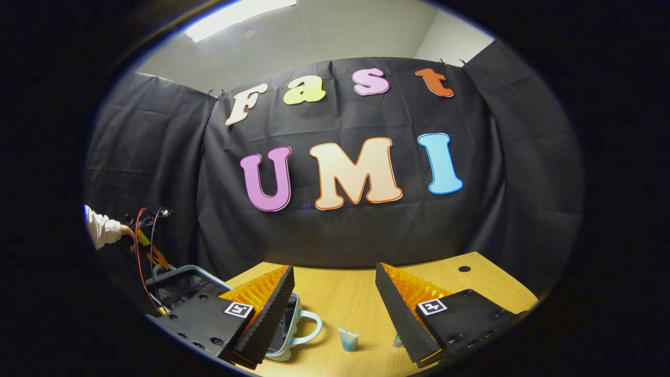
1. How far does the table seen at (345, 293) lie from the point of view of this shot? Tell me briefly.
20.9 inches from the camera.
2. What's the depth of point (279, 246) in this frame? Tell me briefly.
The camera is 31.0 inches from point (279, 246).
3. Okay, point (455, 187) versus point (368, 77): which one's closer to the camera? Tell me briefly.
Point (455, 187) is closer.
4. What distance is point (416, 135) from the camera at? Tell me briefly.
Estimated at 27.2 inches.
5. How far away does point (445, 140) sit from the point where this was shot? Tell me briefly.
Estimated at 25.5 inches.
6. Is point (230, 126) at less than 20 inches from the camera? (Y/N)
N
